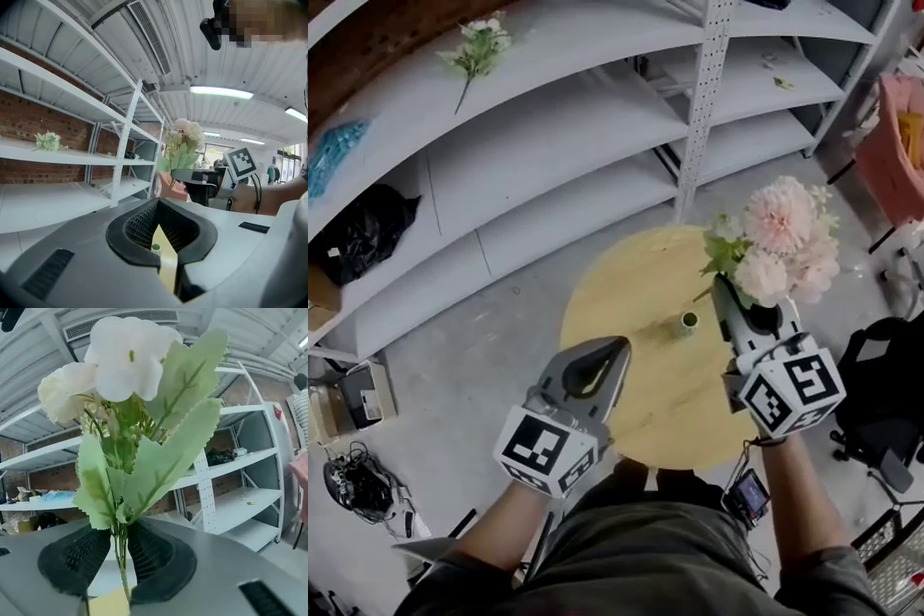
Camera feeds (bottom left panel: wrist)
- Find the depth of the point at column 26, row 386. [millimetres] No need to be exact. Use a full sentence.
- From where the picture was taken, the point at column 26, row 386 is about 999 mm away.
- Does the camera see the point at column 189, row 484 at a greater distance than the point at column 184, row 498?
- No.
- Depth estimate for the point at column 225, row 456, please. [millimetres] No need to be exact. Use a full sentence.
- In this image, the depth of the point at column 225, row 456 is roughly 1019 mm.
- How far from the point at column 189, row 484 is the point at column 33, row 481 (millimetres)? No need to be exact. Use a full sentence.
- Measured in 3D, the distance from the point at column 33, row 481 to the point at column 189, row 484 is 1924 mm.
